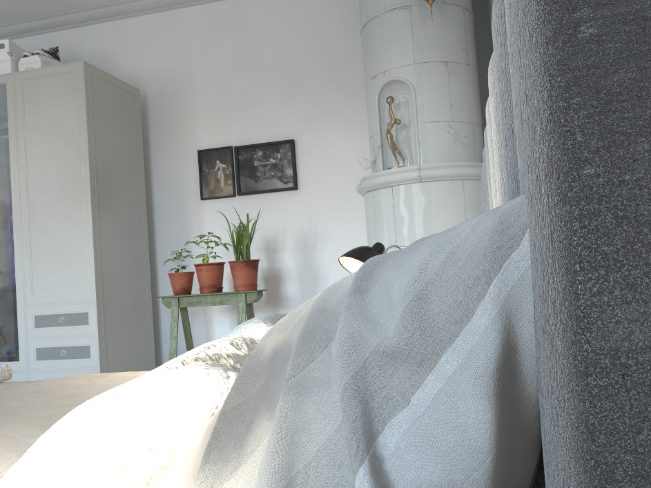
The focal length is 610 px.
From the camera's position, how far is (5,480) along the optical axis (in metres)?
0.71

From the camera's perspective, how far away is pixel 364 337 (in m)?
0.40

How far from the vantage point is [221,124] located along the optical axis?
416cm

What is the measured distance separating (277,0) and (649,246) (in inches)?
165

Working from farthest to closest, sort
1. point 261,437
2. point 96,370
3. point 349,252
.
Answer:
1. point 96,370
2. point 349,252
3. point 261,437

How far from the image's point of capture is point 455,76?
124 inches

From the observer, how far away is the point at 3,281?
18.1ft

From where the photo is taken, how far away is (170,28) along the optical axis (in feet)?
14.0

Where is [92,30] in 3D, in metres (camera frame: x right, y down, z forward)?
(-1.68, -1.53, 4.42)

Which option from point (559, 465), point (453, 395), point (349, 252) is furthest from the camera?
point (349, 252)

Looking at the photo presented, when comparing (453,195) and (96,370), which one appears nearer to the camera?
(453,195)

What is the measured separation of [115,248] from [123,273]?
0.55 ft

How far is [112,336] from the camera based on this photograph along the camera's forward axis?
11.9 ft

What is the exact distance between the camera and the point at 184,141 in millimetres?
4216

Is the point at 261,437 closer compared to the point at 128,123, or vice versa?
the point at 261,437

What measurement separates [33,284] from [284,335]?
3.52 m

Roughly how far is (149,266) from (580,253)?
13.3 feet

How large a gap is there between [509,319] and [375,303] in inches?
3.8

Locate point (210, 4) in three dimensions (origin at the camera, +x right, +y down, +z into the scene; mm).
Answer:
(-785, -1641, 4206)

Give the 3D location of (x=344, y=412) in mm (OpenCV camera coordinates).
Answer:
(12, 109, 396)

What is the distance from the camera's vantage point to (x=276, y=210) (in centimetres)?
404

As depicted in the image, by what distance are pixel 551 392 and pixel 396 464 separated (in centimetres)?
12
